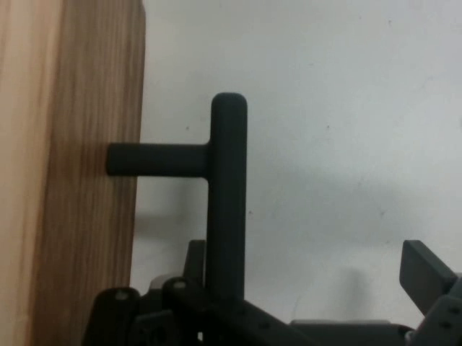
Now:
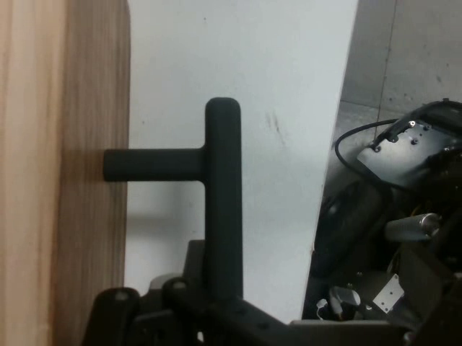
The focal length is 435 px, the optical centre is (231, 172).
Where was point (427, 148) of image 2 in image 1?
out of view
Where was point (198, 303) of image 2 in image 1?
on the gripper
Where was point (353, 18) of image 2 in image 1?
out of view
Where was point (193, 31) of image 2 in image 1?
[379, 34]
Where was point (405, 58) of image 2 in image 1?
out of view
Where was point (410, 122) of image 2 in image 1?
out of view
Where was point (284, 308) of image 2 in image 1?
out of view
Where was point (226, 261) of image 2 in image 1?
moved
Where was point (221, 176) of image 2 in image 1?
moved
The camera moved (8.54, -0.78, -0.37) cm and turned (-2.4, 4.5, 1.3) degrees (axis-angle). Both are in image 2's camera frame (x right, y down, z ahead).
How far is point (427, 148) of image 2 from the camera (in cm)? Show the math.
In image 1: out of view, so can't triangulate
Depth ~ 71.5 cm
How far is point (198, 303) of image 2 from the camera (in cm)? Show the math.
In image 1: it moves with the camera, so can't triangulate
Depth ~ 11.7 cm
